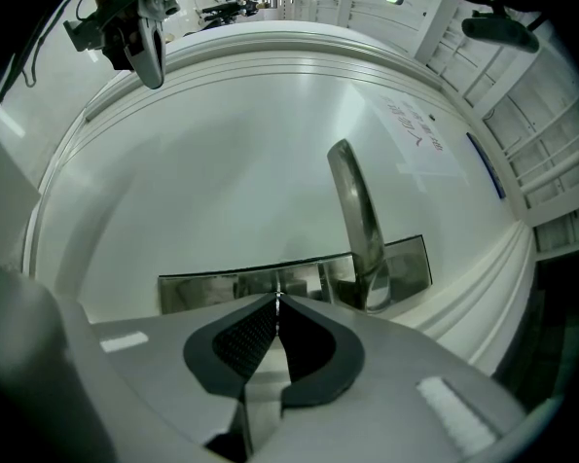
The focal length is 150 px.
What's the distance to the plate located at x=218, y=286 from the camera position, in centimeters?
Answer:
13.3 cm
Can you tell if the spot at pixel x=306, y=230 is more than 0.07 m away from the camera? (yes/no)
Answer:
yes
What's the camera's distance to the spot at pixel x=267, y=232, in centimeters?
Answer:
15.4 cm
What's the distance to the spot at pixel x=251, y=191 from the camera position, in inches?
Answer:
6.5 in
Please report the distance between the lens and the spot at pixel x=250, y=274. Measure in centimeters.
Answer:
14.0 cm
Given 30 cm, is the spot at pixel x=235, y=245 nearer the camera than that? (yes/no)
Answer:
yes
